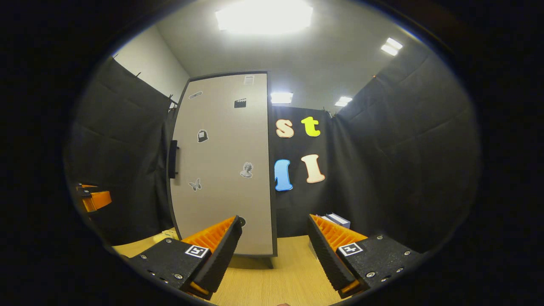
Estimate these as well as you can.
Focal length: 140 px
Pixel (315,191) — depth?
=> 1156 mm.
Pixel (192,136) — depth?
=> 421 mm.
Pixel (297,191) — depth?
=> 1249 mm.
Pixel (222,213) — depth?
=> 383 mm.
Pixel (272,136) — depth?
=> 429 mm.
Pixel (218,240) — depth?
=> 96 mm.
